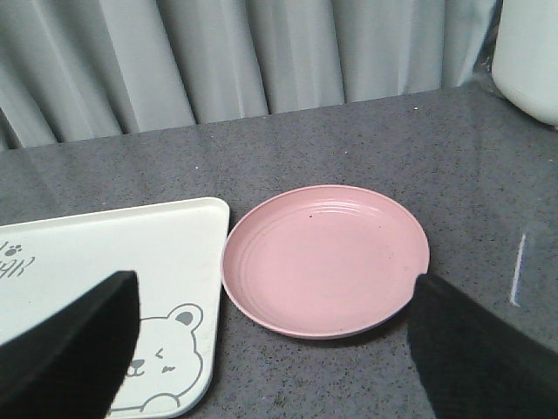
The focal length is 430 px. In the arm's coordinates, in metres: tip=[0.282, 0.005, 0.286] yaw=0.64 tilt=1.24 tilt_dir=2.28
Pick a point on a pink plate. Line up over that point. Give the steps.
Pink plate: pixel (324, 261)
Going straight down, the gripper lands: below the image
Offset right in the image ≈ 0.009 m
Offset up in the image ≈ 0.218 m
Image right, in the arm's axes = (cos(yaw), sin(yaw)) = (cos(0.64), sin(0.64)) = (0.802, 0.597)
Image up, in the arm's axes = (-sin(yaw), cos(yaw)) = (-0.597, 0.802)
Move = offset right · image right + offset up · image up = 0.009 · (0.802, 0.597) + 0.218 · (-0.597, 0.802) = (-0.123, 0.180) m
Goal = tip + move = (0.282, 0.005) + (-0.123, 0.180) = (0.159, 0.185) m
Length of the move = √((-0.123)² + 0.180²) = 0.218 m
Lined up before the move (within 0.02 m)? 0.218 ≥ 0.02, so no
